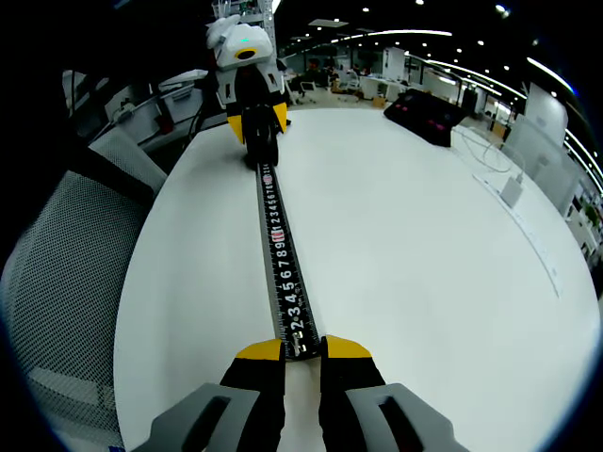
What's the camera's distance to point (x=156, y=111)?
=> Around 31.3 inches.
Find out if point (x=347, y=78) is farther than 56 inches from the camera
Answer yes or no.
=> Yes.
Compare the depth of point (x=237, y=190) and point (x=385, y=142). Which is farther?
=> Point (x=385, y=142).
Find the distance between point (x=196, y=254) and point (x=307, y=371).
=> Around 5.9 inches.
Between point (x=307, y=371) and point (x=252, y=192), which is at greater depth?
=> Point (x=252, y=192).
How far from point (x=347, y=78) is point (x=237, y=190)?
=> Around 196.0 inches.
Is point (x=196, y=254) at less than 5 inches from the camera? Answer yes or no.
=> No.
